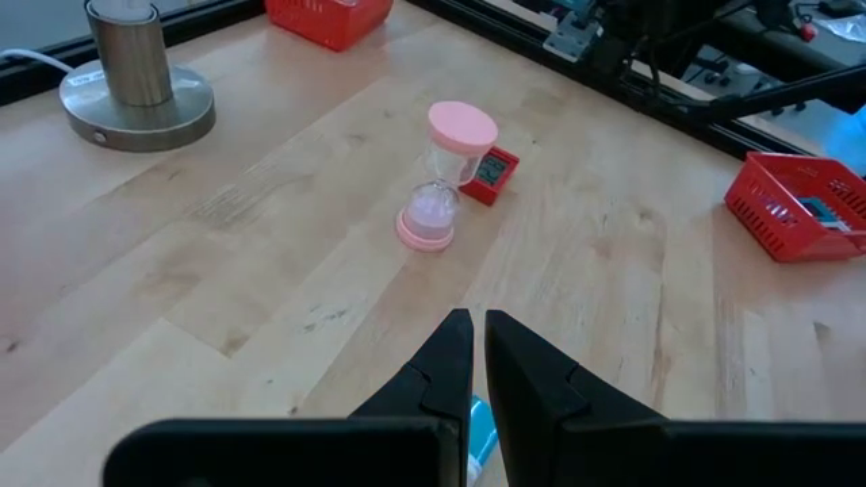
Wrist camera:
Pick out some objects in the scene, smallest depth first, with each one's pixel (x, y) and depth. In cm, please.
- pink hourglass: [462, 134], 25.6 cm
- metal lamp base: [94, 112], 29.9 cm
- red digital timer: [497, 167], 39.0 cm
- red plastic basket: [767, 188], 42.7 cm

